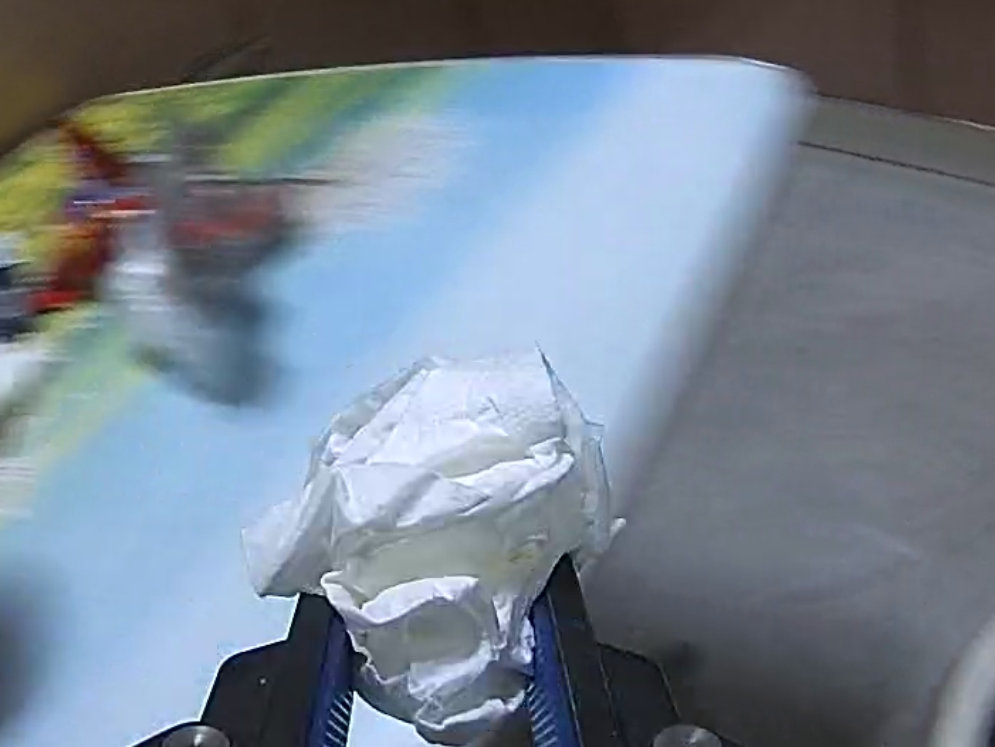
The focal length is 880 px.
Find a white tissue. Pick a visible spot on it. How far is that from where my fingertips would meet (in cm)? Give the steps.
Where the fingertips would meet: at (445, 601), depth ≈ 12.9 cm
White tissue: at (449, 490), depth ≈ 11.2 cm
Forward = object depth - fingertip depth = 11.2 - 12.9 = -1.7 cm
Right of the fingertips ≈ 0.0 cm
Down from the fingertips ≈ -2.0 cm
Straight-line distance = √(forward² + right² + down²) = √((-1.7)² + 0.0² + (-2.0)²) = 2.6 cm
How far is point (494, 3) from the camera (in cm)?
103.3
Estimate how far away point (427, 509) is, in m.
0.11
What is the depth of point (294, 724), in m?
0.08
